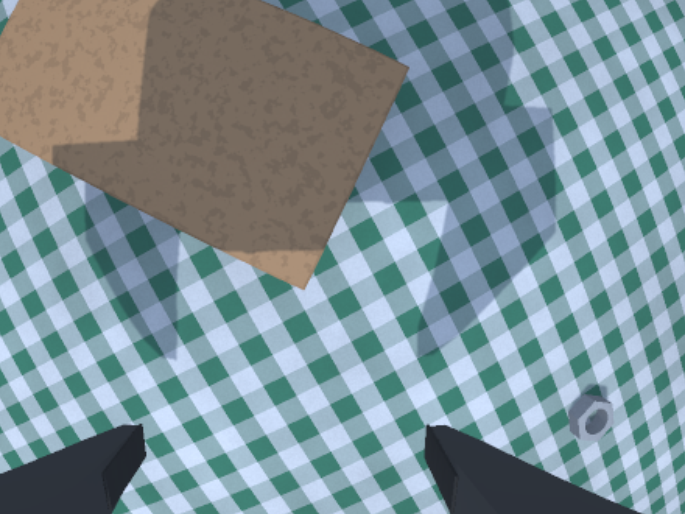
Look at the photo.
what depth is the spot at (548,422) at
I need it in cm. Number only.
17.2

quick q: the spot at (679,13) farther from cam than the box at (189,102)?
yes

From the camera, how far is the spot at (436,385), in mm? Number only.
167

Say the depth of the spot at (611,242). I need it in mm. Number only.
167

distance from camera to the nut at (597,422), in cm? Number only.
17.1

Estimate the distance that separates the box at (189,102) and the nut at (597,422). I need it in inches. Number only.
7.3

